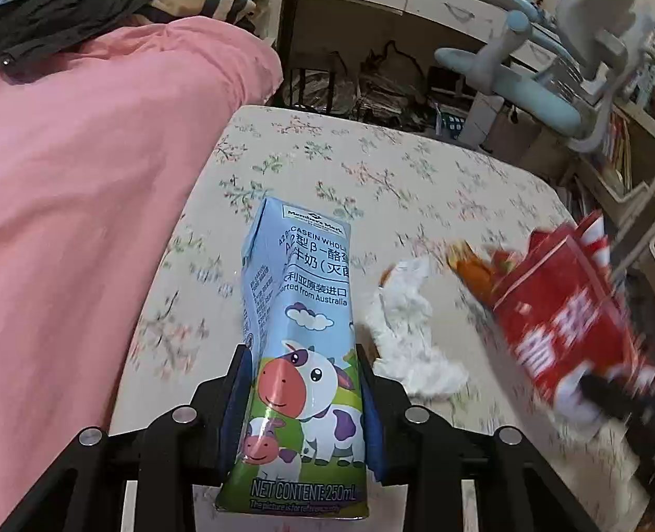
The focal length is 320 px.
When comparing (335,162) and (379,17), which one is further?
(379,17)

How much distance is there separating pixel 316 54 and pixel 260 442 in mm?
1682

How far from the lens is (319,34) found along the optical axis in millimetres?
1299

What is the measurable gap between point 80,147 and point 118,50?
13.33 inches

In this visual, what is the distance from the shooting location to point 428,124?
1.41 meters

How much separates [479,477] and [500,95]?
76.2 centimetres

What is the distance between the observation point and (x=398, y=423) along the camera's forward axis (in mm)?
74

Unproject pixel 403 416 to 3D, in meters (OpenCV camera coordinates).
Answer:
(0.020, 0.038, 0.075)

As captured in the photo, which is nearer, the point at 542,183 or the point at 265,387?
the point at 265,387

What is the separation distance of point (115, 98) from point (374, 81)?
136.0 cm

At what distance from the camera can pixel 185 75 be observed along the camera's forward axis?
330mm

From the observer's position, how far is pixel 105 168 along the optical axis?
7.49 inches

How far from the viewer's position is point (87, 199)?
16.7 cm

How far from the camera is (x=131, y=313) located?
16.3 cm

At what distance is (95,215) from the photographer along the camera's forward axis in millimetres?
168

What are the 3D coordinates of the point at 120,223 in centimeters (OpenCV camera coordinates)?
(-14.0, -3.0, 18.5)

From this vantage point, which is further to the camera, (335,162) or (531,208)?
(531,208)

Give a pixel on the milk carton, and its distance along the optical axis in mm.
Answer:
(299, 351), 89 mm
